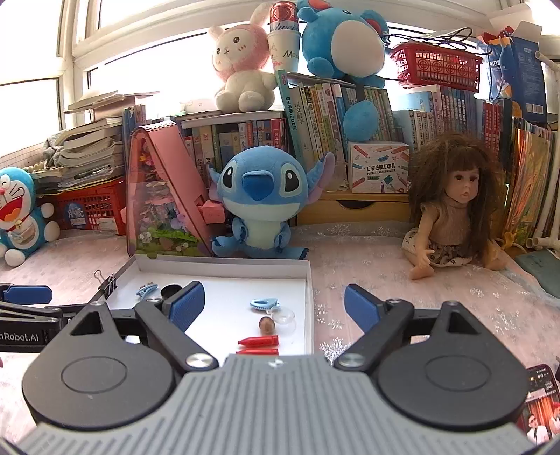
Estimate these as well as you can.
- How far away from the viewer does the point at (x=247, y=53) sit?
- roughly 0.488 metres
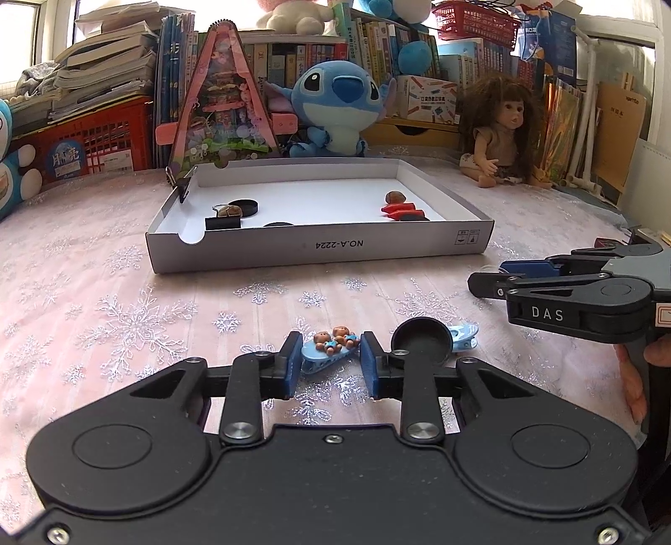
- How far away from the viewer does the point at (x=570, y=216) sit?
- roughly 0.426 metres
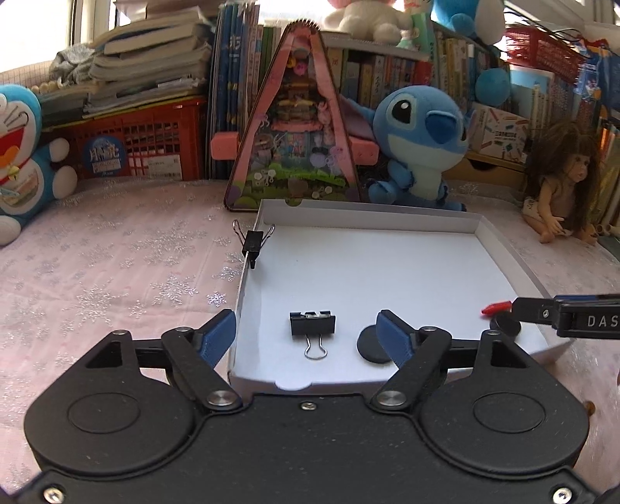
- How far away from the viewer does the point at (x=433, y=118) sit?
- roughly 0.322 metres
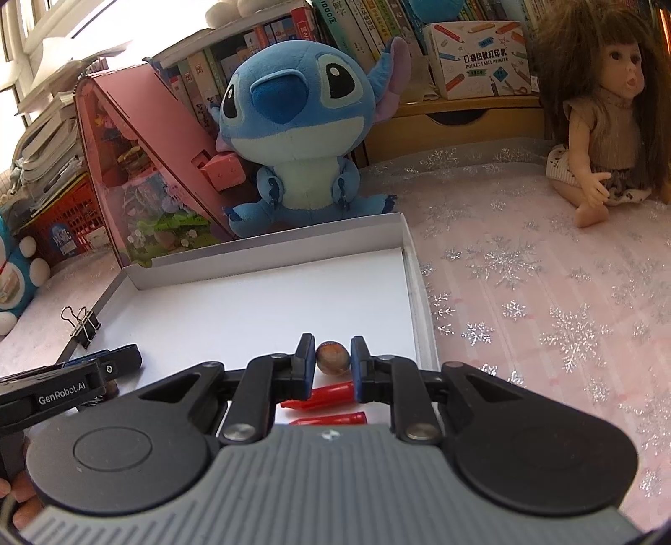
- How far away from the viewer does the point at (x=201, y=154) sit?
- roughly 0.321 metres
